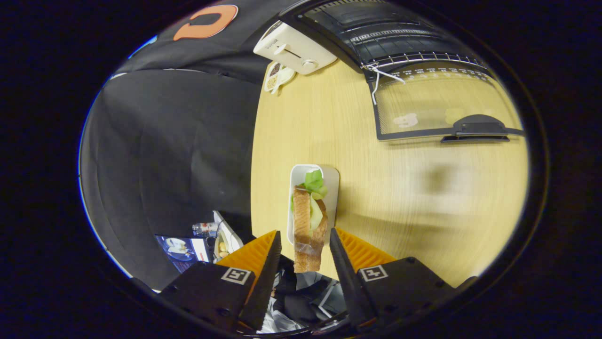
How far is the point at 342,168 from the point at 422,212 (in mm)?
140

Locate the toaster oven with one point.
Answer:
(376,32)

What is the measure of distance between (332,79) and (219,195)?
883 mm

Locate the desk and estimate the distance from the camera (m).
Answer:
(376, 188), 0.194 m

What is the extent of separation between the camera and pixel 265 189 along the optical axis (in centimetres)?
36.7

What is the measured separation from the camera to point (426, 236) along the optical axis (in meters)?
0.13

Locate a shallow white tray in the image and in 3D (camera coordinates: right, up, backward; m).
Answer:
(331, 184), at (0.037, -0.014, -0.216)

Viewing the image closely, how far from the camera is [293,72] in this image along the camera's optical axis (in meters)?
0.32

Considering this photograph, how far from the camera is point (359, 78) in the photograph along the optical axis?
220 millimetres

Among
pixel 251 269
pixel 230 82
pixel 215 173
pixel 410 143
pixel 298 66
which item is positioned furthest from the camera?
pixel 215 173

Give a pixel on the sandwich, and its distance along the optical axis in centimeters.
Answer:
(308, 226), 14.3 centimeters

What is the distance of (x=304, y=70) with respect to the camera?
0.27 metres

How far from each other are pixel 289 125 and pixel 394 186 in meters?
0.26

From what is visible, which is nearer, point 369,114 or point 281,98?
point 369,114

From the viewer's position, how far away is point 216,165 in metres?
0.76

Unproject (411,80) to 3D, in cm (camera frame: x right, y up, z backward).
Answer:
(16.0, 16.3, -14.3)

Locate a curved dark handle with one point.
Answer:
[479,127]

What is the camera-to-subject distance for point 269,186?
0.36m

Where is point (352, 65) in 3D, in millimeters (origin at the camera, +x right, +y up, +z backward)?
(68, 180, -156)

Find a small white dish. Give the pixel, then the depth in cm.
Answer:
(277, 77), 36.7 cm

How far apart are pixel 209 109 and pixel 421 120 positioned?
2.768 ft

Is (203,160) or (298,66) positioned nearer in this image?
(298,66)

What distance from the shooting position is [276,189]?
33.8cm
